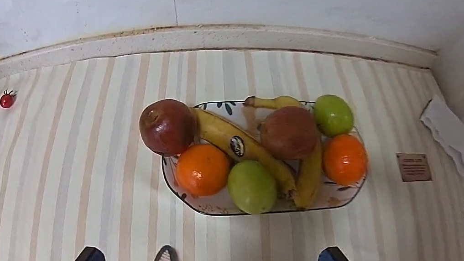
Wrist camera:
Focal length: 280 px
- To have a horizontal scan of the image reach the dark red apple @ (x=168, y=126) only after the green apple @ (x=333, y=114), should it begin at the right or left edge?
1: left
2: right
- 2
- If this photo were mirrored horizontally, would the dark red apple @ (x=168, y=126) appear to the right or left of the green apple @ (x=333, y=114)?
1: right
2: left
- 1
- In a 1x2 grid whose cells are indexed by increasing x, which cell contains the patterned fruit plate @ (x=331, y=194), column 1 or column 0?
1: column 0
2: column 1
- 2
